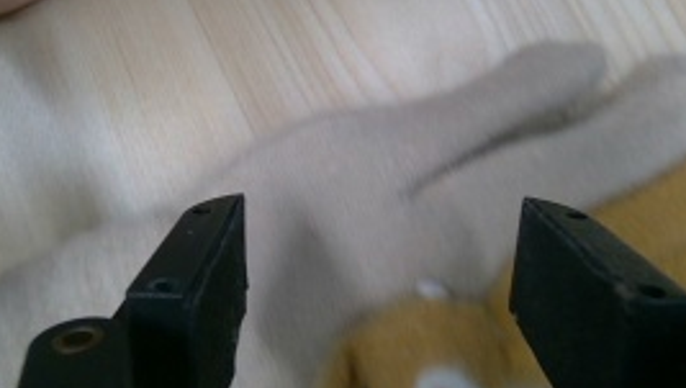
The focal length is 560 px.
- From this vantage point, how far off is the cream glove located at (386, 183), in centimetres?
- approx. 14.8 centimetres
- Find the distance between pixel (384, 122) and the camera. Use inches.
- approx. 6.0 inches
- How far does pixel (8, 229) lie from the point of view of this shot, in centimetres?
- approx. 15.4 centimetres
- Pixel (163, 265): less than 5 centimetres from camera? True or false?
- false
